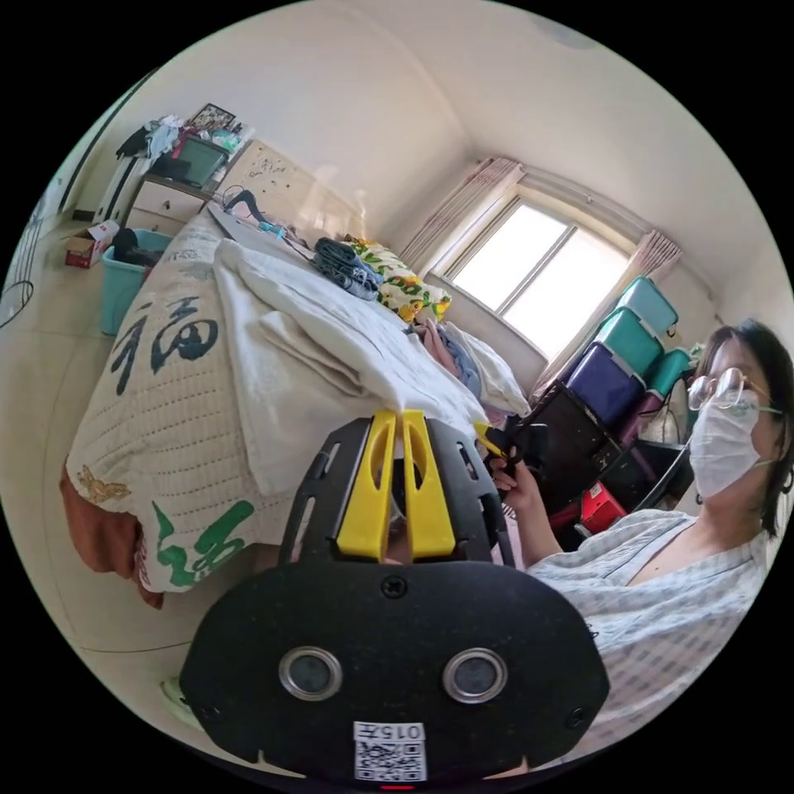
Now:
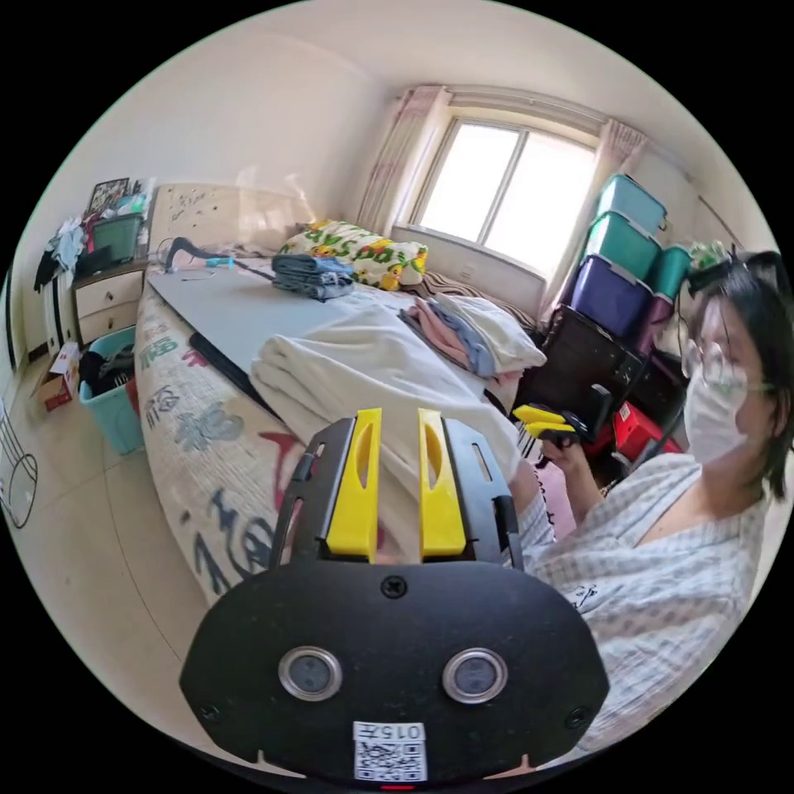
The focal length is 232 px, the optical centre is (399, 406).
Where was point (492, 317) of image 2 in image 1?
[490, 356]
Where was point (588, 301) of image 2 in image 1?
[583, 383]
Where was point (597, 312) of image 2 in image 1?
[589, 395]
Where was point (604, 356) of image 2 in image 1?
[585, 437]
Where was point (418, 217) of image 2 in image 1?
[453, 273]
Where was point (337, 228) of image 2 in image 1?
[380, 251]
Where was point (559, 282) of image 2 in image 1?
[560, 364]
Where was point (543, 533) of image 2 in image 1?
hidden
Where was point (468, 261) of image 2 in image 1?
[483, 325]
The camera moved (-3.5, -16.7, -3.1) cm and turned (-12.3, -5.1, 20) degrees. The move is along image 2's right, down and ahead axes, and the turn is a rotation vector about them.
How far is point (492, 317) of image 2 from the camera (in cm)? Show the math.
Match in image 1: (490, 356)
Lens distortion: too large to triangulate
Depth by eye ≈ 82.7 cm
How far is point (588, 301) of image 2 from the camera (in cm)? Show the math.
Match in image 1: (583, 383)
Lens distortion: too large to triangulate
Depth by eye ≈ 107.8 cm
